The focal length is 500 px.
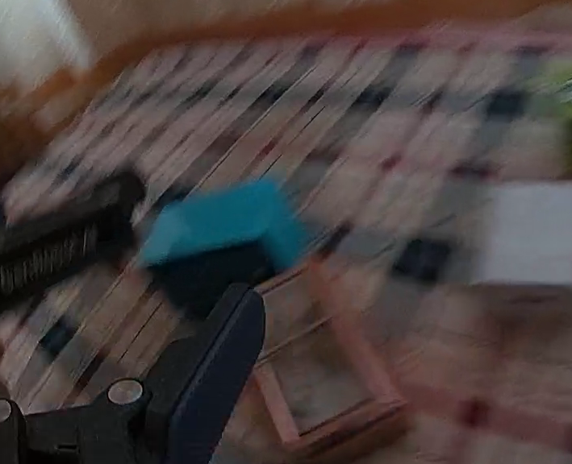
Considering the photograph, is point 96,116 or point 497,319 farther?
point 96,116

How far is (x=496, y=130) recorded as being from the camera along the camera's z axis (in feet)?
0.71

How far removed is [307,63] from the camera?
0.35 m

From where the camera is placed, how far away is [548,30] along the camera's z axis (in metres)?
0.26

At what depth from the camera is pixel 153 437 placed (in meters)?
0.07

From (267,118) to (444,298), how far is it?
0.19m

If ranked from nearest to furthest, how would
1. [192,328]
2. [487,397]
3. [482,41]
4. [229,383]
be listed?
[229,383]
[487,397]
[192,328]
[482,41]

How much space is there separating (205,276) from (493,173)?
13.0 cm

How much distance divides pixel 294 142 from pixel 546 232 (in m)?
0.16

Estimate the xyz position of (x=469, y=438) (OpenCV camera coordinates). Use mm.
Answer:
(50, 63, 132)

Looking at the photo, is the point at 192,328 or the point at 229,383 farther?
the point at 192,328

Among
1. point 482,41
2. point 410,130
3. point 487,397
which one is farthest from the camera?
point 482,41

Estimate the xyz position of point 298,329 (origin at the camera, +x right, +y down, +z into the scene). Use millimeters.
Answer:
(3, 33, 164)

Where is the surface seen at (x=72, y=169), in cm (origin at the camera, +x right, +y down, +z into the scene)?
(-18.5, -4.5, 39.4)

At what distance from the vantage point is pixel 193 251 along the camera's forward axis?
0.20 m

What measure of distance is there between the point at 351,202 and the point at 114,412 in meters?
0.17

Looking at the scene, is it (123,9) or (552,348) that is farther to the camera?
(123,9)

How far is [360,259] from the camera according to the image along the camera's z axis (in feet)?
0.65

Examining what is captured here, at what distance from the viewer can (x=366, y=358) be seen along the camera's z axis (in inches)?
5.78

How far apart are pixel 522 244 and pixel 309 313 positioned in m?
0.07

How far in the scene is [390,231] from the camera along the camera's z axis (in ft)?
0.67

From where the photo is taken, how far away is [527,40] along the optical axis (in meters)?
0.26

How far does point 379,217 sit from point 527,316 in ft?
0.27
